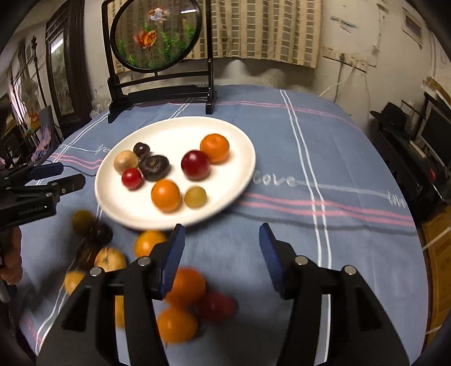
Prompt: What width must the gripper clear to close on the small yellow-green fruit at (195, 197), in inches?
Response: Roughly 1.1 inches.

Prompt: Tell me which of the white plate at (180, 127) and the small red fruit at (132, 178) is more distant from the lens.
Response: I think the white plate.

